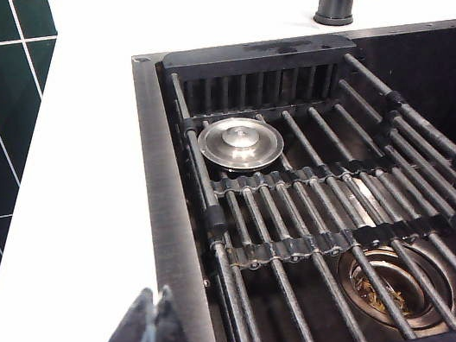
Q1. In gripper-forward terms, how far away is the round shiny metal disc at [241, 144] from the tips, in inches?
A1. Approximately 10.7in.

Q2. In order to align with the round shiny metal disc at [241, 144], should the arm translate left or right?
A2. Right.

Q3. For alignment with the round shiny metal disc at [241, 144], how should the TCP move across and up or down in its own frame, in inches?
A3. Right by 2.1in, down by 4.1in.

